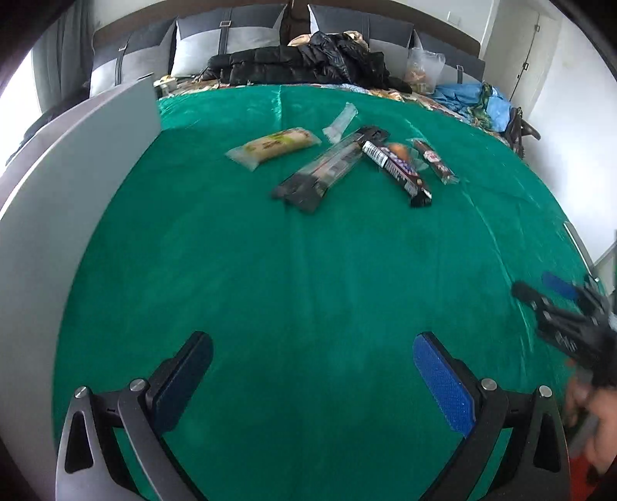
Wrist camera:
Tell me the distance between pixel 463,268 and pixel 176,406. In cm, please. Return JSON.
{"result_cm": 22.4}
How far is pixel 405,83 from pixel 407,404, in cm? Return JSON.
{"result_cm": 120.5}
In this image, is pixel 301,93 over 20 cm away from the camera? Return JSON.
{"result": true}
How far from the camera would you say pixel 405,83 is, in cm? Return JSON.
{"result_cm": 79.6}
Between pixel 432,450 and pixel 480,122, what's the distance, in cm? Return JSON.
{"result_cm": 126.4}
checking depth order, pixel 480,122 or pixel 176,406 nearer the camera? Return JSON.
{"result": "pixel 176,406"}
